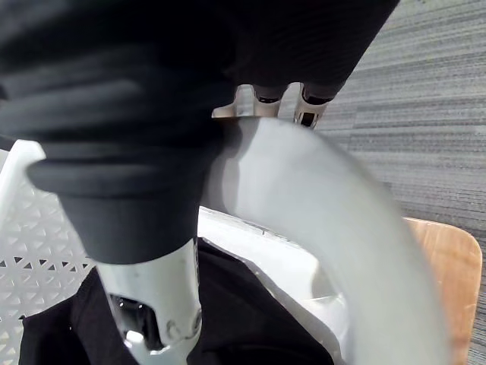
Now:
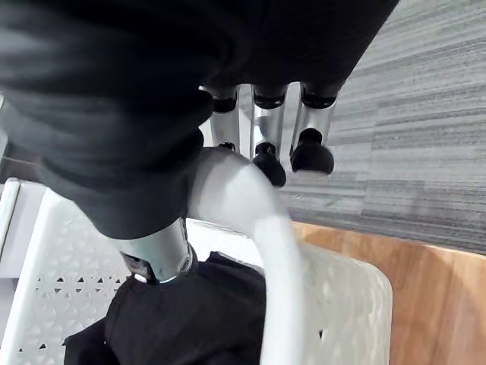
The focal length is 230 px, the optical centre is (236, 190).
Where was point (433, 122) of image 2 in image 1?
[404, 129]
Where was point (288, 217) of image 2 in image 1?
moved
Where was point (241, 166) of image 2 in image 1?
moved
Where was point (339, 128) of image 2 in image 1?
[320, 128]
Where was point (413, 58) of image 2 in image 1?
[391, 68]
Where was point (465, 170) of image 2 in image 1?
[429, 176]
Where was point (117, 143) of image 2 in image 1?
on the gripper
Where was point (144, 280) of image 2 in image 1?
on the gripper
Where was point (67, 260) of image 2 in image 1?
[32, 226]
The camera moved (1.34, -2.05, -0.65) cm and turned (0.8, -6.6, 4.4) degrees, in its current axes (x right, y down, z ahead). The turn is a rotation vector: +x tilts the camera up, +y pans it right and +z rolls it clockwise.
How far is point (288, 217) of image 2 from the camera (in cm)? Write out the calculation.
Same point in image 1: it moved, so can't triangulate
Estimated depth: about 7.8 cm
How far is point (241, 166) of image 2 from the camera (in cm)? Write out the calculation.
Same point in image 1: it moved, so can't triangulate
Estimated depth: about 7.2 cm
